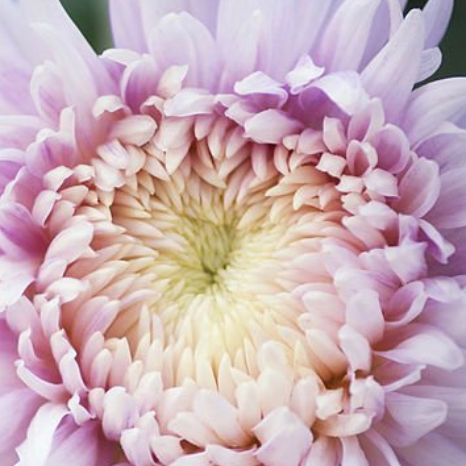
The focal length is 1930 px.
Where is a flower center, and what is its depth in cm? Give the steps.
Pixel: (206, 257)
Edge pixels: (67, 311), (337, 203)
Apparent size = sqrt((337 - 67)^2 + (311 - 203)^2) = 291 px
Real size: about 2.8 cm
Depth = focal length * real size / apparent size = 1930 * 2.8 / 291 = 18.6 cm
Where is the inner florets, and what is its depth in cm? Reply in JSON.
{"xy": [221, 278], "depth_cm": 18.6}
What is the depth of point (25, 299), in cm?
17.8
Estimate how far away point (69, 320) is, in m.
0.182
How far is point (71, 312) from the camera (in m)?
0.182
